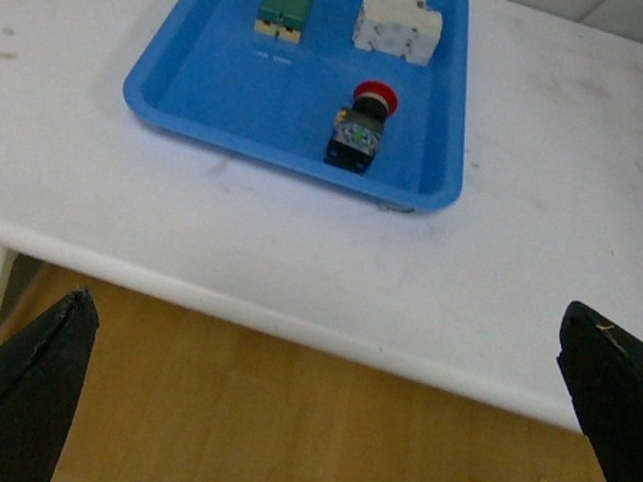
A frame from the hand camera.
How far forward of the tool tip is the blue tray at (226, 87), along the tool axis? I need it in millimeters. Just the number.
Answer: 378
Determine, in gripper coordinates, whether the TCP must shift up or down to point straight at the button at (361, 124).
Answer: down
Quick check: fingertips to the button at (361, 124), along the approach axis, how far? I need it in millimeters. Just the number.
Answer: 322
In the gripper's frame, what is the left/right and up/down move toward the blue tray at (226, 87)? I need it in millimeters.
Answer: 42 left / 108 down
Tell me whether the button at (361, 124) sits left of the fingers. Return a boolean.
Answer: false
